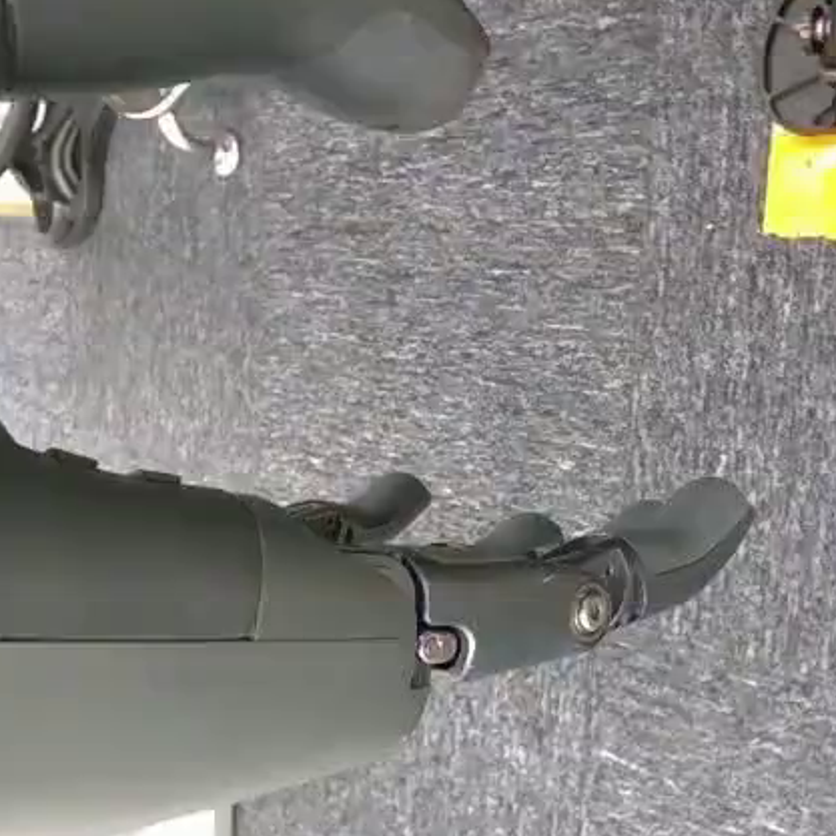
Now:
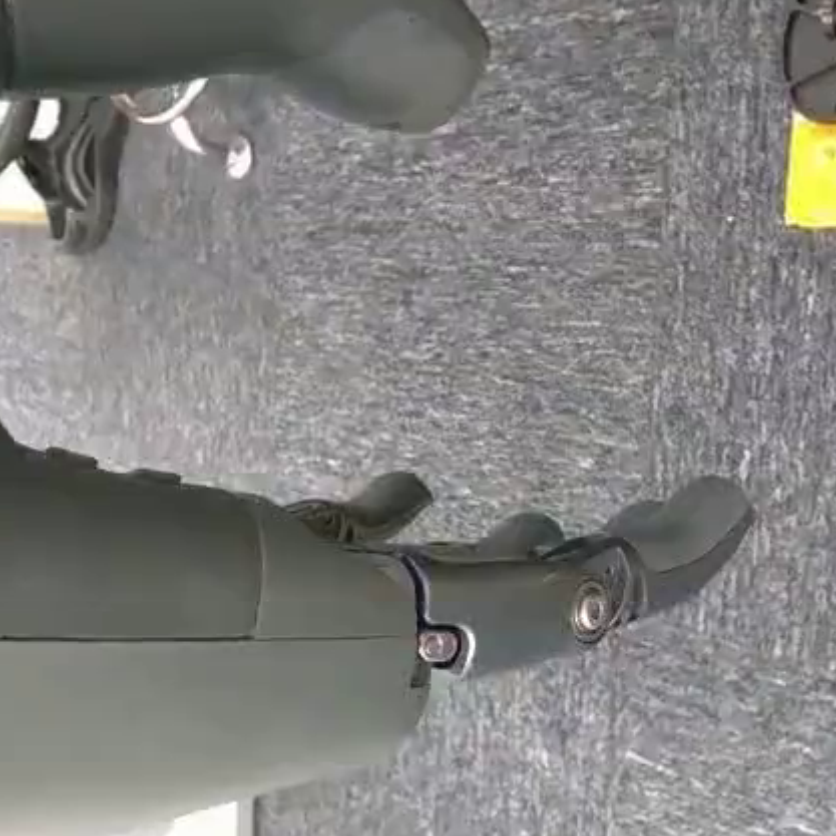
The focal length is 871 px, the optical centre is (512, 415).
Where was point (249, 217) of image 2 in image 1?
[236, 214]
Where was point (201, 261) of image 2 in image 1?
[187, 257]
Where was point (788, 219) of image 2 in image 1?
[766, 228]
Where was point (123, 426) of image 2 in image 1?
[106, 420]
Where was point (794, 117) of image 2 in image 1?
[774, 128]
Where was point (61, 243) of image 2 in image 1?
[46, 236]
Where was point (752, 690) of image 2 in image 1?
[726, 691]
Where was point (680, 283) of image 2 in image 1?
[660, 289]
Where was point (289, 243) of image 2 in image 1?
[275, 241]
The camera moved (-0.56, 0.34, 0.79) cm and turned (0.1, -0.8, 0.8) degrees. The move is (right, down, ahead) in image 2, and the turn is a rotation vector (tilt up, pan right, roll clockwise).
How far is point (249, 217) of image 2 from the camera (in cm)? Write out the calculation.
In image 1: (236, 214)
Lens distortion: small
Without the rotation = (236, 214) rotated by (-0.1, 0.8, -0.8) degrees = (247, 220)
Disparity in y = 220 - 217 = 3 px, too small to triangulate
Depth by eye ≈ 100.7 cm
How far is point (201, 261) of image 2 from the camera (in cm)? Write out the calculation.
In image 1: (187, 257)
Lens distortion: small
Without the rotation = (187, 257) rotated by (-0.1, 0.8, -0.8) degrees = (199, 264)
Disparity in y = 264 - 261 = 3 px, too small to triangulate
Depth by eye ≈ 107.4 cm
